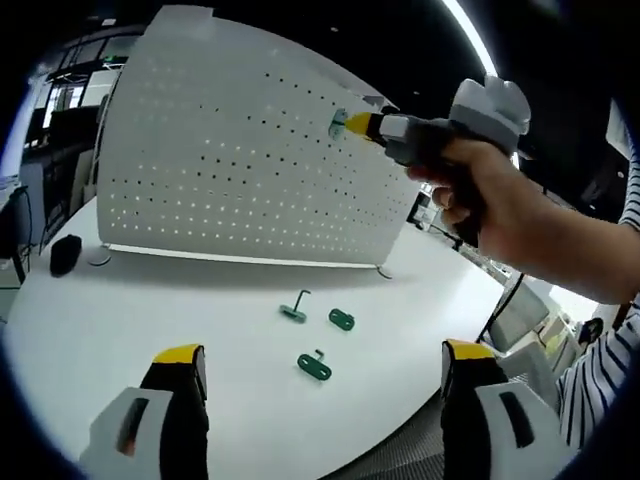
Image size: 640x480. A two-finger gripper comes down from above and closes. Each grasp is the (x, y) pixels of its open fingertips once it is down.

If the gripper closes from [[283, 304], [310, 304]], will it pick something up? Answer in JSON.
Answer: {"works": true}

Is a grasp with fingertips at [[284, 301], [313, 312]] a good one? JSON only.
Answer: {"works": true}

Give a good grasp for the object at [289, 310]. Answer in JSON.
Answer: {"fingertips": [[284, 302], [313, 313]]}

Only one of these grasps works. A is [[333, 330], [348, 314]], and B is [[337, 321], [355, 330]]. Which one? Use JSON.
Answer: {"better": "A", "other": "finger_hits_object"}

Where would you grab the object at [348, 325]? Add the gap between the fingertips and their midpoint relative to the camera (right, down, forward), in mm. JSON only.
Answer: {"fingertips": [[322, 314], [357, 328]], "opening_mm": 64, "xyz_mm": [30, 124, 334]}

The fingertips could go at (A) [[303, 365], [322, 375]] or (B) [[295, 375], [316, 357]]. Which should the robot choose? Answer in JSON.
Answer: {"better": "B", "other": "too_narrow"}

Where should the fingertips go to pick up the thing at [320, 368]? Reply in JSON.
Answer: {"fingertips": [[284, 352], [341, 387]]}

